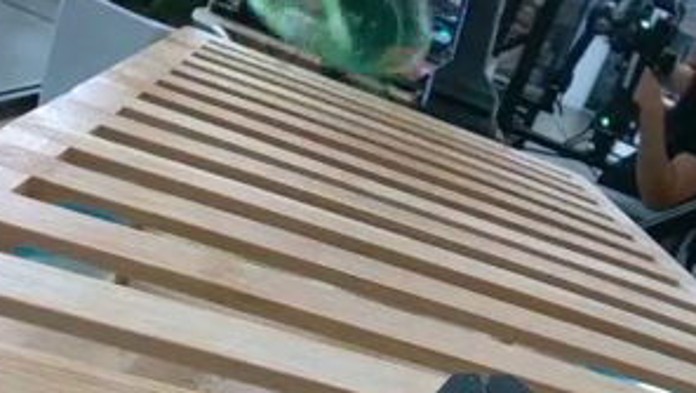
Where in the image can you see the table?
[370, 184]

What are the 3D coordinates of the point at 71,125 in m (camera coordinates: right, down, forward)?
(-0.075, -0.019, 0.219)

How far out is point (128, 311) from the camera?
0.452ft

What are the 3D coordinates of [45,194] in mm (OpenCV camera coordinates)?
(-68, 0, 181)

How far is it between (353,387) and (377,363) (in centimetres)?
1.3

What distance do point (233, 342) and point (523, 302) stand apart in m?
0.104

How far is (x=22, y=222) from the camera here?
157mm

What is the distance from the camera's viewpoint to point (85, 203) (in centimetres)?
18.1

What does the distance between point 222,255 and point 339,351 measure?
41mm

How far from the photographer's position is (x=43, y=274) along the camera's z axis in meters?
0.140

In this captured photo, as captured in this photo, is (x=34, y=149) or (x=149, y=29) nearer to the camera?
(x=34, y=149)

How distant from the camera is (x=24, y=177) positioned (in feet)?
0.583

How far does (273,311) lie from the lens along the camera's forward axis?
0.160 meters

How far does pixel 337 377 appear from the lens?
14.0 cm

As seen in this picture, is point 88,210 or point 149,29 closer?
point 88,210

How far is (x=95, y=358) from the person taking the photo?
13.3 cm

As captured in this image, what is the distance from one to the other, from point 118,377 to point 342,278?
7.5cm
